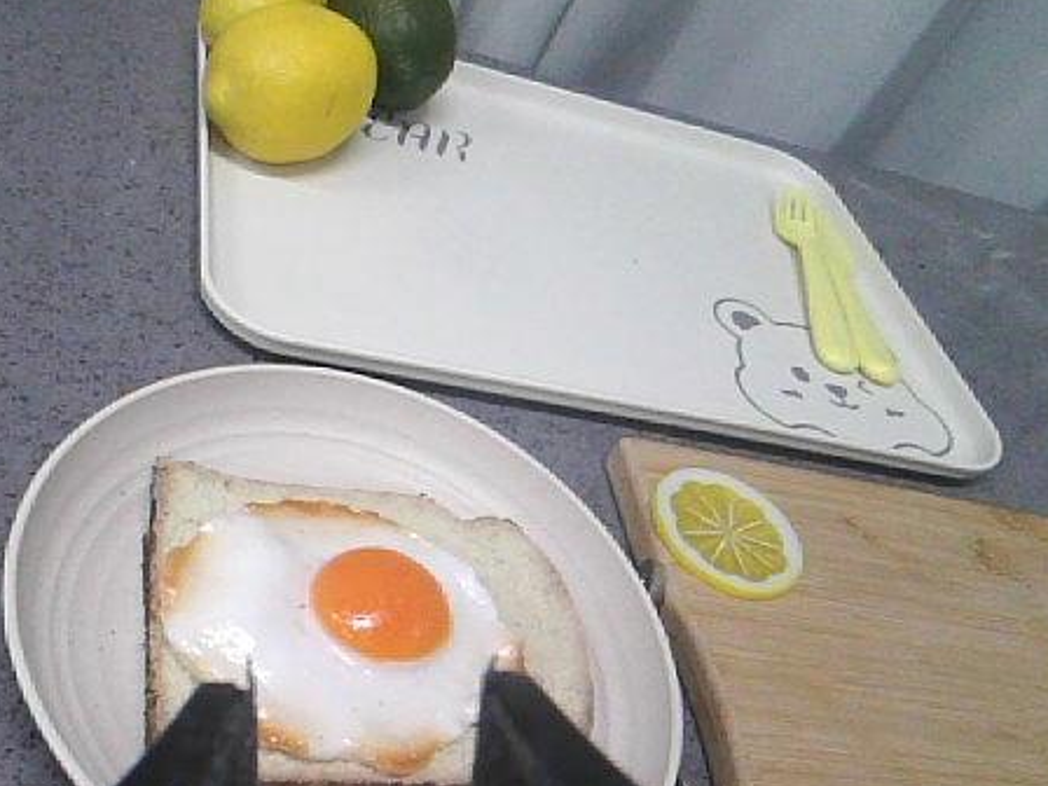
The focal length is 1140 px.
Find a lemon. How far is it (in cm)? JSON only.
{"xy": [721, 525], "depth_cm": 41.2}
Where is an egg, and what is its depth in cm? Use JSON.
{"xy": [363, 628], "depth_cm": 32.0}
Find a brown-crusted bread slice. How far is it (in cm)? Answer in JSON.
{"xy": [190, 494], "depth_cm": 34.0}
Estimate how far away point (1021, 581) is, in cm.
45.4
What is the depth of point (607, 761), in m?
0.098
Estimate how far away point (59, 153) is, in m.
0.472
